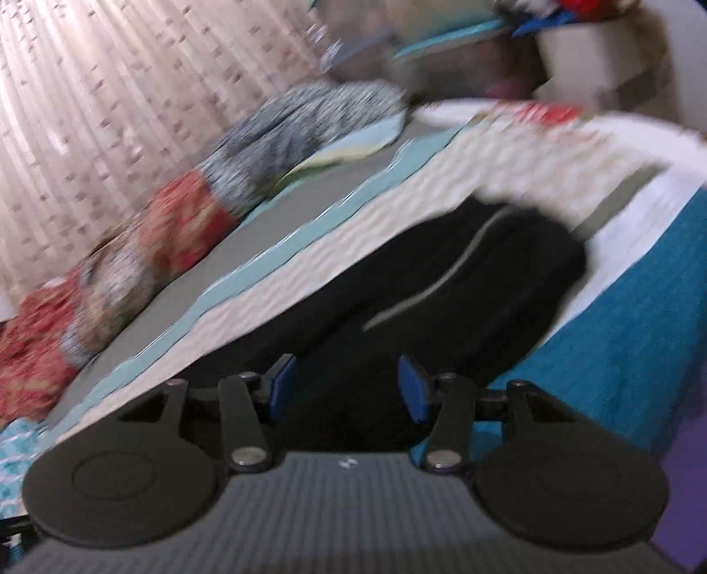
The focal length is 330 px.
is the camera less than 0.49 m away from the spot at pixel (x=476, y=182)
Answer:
yes
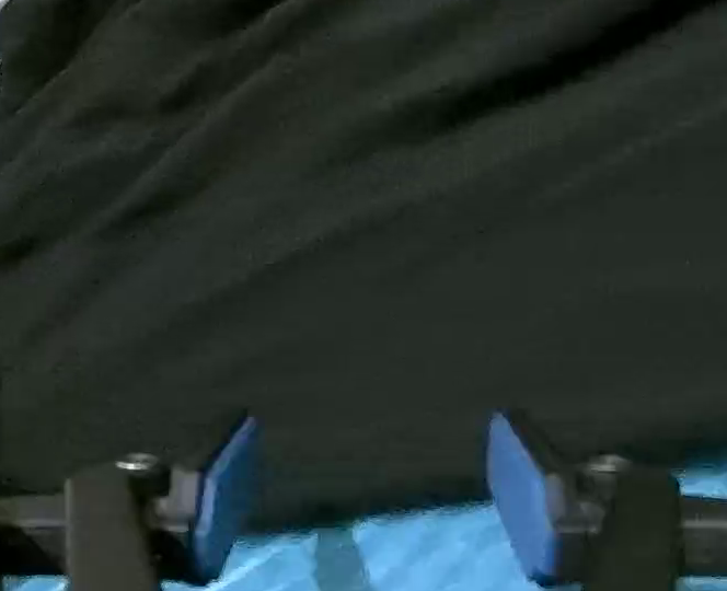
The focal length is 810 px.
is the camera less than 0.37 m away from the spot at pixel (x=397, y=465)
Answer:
yes
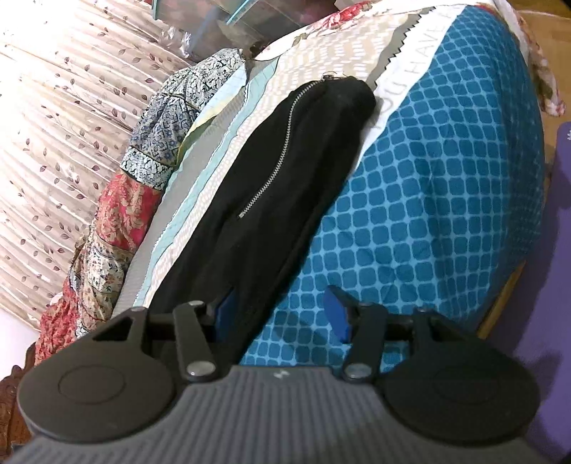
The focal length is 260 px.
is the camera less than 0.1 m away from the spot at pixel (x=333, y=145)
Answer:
no
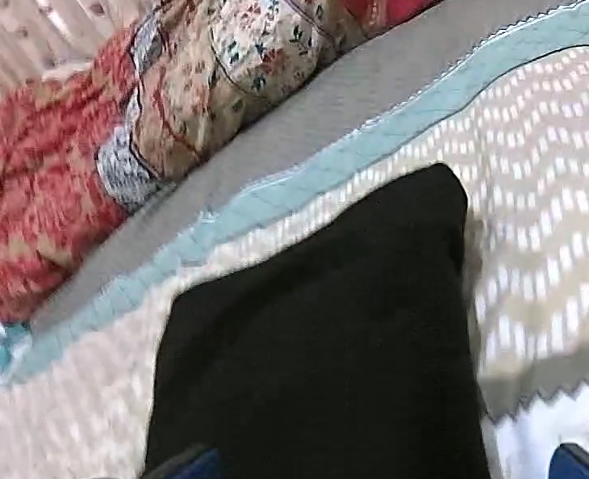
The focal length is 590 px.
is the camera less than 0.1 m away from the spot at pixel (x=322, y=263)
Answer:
no
